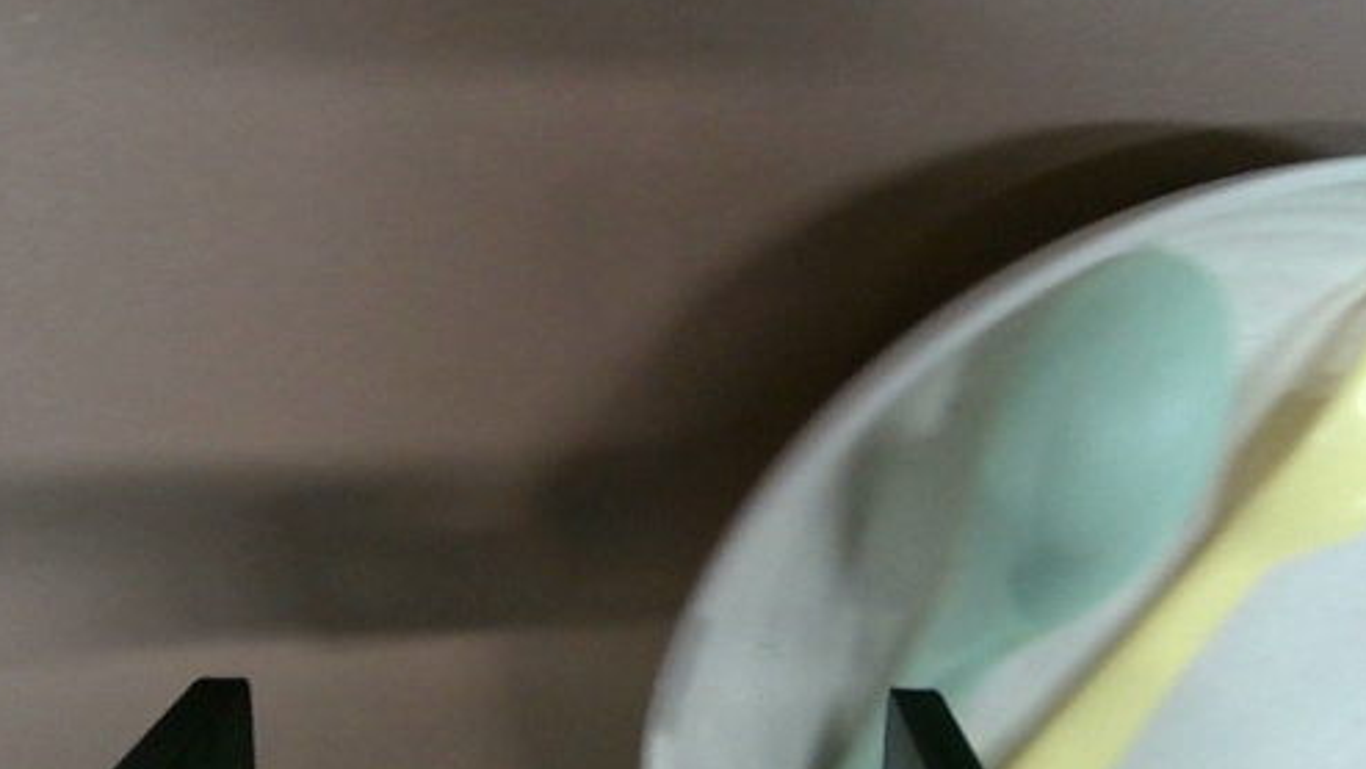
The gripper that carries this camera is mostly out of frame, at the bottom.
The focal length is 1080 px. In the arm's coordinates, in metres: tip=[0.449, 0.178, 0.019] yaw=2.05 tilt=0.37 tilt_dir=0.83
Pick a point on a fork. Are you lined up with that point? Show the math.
Fork: at (1334, 457)
Going straight down, the gripper lands at: (560, 648)
Offset right in the image ~ 0.131 m
Offset up in the image ~ 0.031 m
Image right, in the arm's axes = (cos(yaw), sin(yaw)) = (cos(2.05), sin(2.05)) = (-0.461, 0.887)
Image up, in the arm's axes = (-sin(yaw), cos(yaw)) = (-0.887, -0.461)
Move = offset right * image right + offset up * image up = 0.131 * (-0.461, 0.887) + 0.031 * (-0.887, -0.461) = (-0.088, 0.102) m
New position = tip + move = (0.449, 0.178) + (-0.088, 0.102) = (0.361, 0.280) m
Distance to move = sqrt((-0.088)**2 + 0.102**2) = 0.135 m
Lined up (within 0.02 m)? 0.135 >= 0.02, so no
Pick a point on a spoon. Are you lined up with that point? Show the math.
Spoon: at (1101, 435)
Going straight down, the gripper lands at: (560, 648)
Offset right in the image ~ 0.081 m
Offset up in the image ~ 0.046 m
Image right, in the arm's axes = (cos(yaw), sin(yaw)) = (cos(2.05), sin(2.05)) = (-0.461, 0.887)
Image up, in the arm's axes = (-sin(yaw), cos(yaw)) = (-0.887, -0.461)
Move = offset right * image right + offset up * image up = 0.081 * (-0.461, 0.887) + 0.046 * (-0.887, -0.461) = (-0.078, 0.051) m
New position = tip + move = (0.449, 0.178) + (-0.078, 0.051) = (0.371, 0.229) m
Distance to move = sqrt((-0.078)**2 + 0.051**2) = 0.093 m
Lined up (within 0.02 m)? 0.093 >= 0.02, so no
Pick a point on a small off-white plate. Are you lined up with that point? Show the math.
Small off-white plate: at (1334, 748)
Going straight down, the gripper lands at: (560, 648)
Offset right in the image ~ 0.160 m
Offset up in the image ~ -0.049 m
Image right, in the arm's axes = (cos(yaw), sin(yaw)) = (cos(2.05), sin(2.05)) = (-0.461, 0.887)
Image up, in the arm's axes = (-sin(yaw), cos(yaw)) = (-0.887, -0.461)
Move = offset right * image right + offset up * image up = 0.160 * (-0.461, 0.887) + (-0.049) * (-0.887, -0.461) = (-0.030, 0.165) m
New position = tip + move = (0.449, 0.178) + (-0.030, 0.165) = (0.419, 0.343) m
Distance to move = sqrt((-0.030)**2 + 0.165**2) = 0.168 m
Lined up (within 0.02 m)? 0.168 >= 0.02, so no
